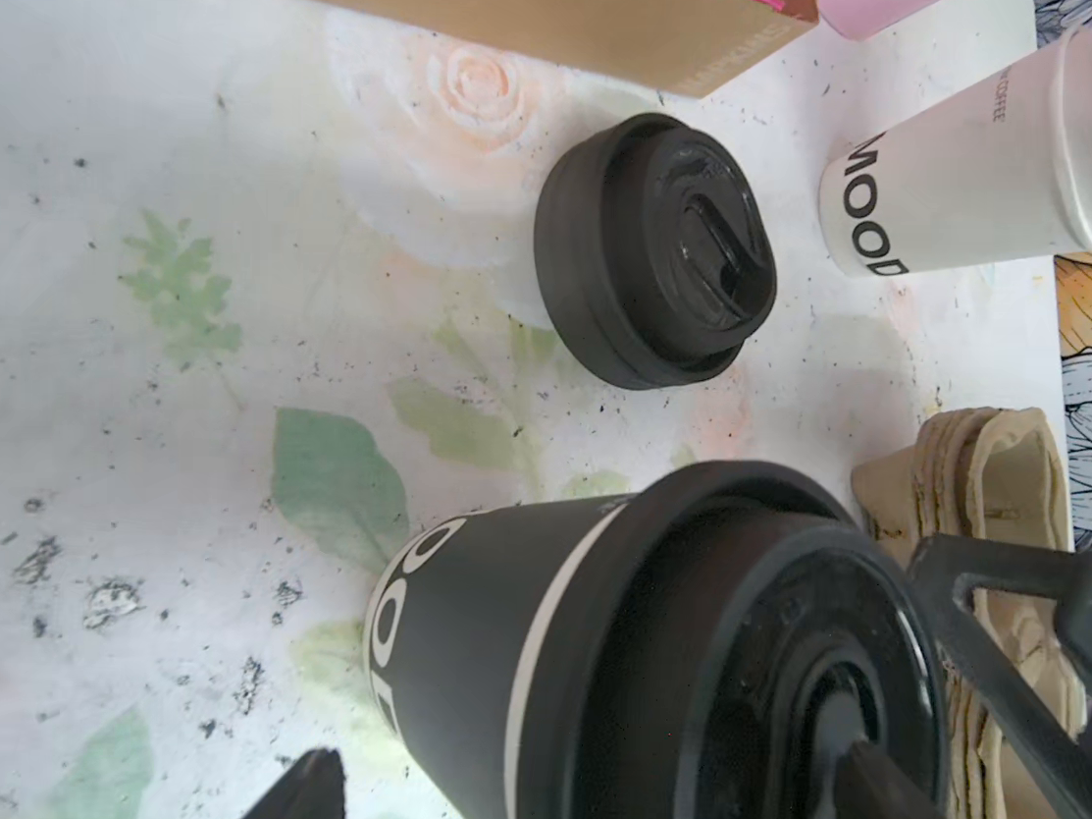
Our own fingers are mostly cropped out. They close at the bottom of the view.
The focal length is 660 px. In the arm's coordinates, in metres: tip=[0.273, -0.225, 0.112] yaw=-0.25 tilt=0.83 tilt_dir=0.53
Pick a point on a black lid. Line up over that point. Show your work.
Black lid: pixel (702, 651)
Going straight down, the gripper lands at: (597, 788)
Gap right in the picture ≈ 0.004 m
Gap up in the picture ≈ 0.022 m
Picture right, in the arm's axes = (cos(yaw), sin(yaw)) = (cos(-0.25), sin(-0.25)) = (0.969, -0.247)
Picture up, in the arm's axes = (-sin(yaw), cos(yaw)) = (0.247, 0.969)
Move = gap right × picture right + gap up × picture up = 0.004 × (0.969, -0.247) + 0.022 × (0.247, 0.969) = (0.009, 0.020) m
New position = tip + move = (0.273, -0.225) + (0.009, 0.020) = (0.282, -0.205) m
Distance to move = √(0.009² + 0.020²) = 0.022 m
Lined up to begin with (within 0.02 m)? 0.022 ≥ 0.02, so no
